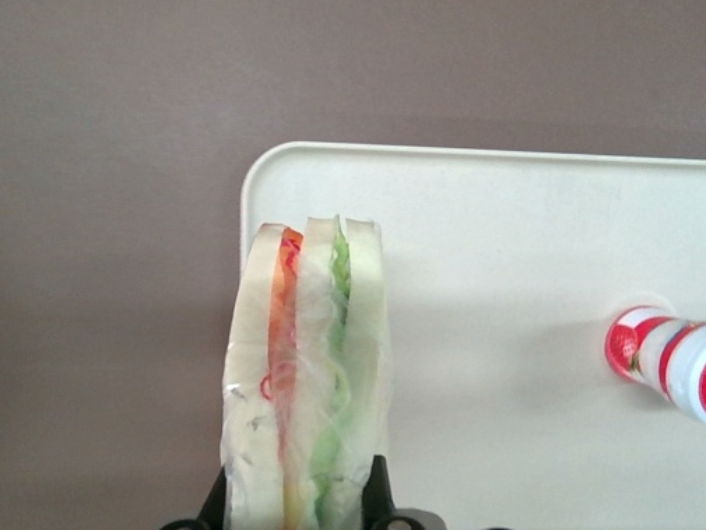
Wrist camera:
Q: From this vantage point, how far off is the surface at 63,280? Tell me briefly.
A: About 12.3 inches.
Q: Give a pixel on the small red-and-white cup, and its distance along the optical axis in inches.
A: 698,371, 10.5 inches
Q: Give the pixel coordinates of a sandwich.
A: 309,404
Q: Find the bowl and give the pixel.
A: I can't spot any bowl.
Q: Find a cream tray and give the pixel.
A: 517,305
